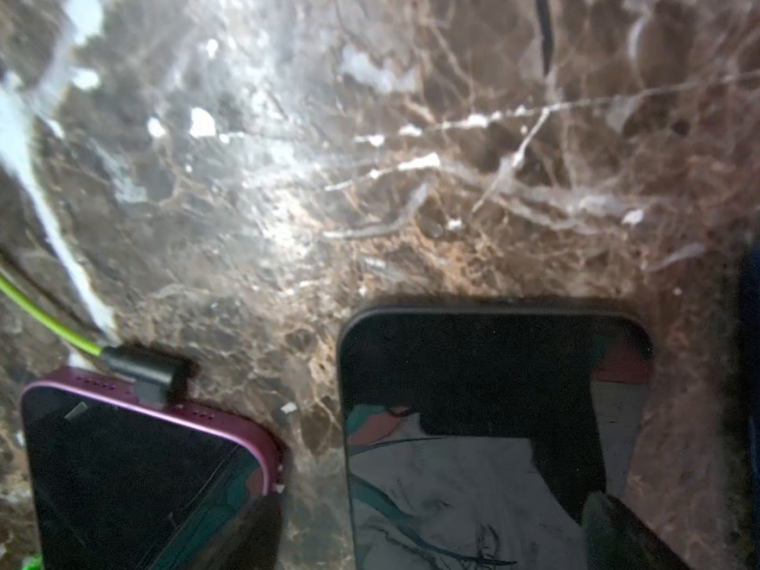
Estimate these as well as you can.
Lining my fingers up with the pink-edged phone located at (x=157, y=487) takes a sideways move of 79 millimetres left.
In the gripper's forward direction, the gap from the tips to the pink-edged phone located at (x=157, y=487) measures 10 millimetres.
